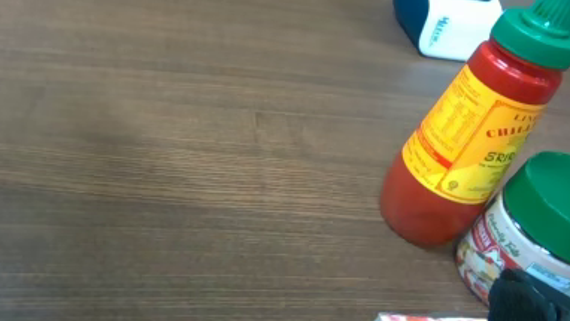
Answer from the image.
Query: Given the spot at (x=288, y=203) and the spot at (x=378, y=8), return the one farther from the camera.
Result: spot at (x=378, y=8)
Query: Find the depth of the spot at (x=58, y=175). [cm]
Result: 29.6
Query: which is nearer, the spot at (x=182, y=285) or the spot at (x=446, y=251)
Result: spot at (x=182, y=285)
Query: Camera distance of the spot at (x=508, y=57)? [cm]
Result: 25.3
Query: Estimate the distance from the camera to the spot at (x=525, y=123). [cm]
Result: 27.0
